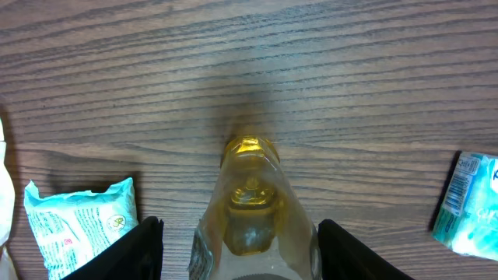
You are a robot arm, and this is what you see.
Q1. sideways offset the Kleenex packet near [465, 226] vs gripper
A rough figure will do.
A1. From here, 16 cm right.

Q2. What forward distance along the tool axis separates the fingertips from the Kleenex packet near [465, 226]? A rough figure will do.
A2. Approx. 7 cm.

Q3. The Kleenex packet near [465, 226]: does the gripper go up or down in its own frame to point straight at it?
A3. Shift down.

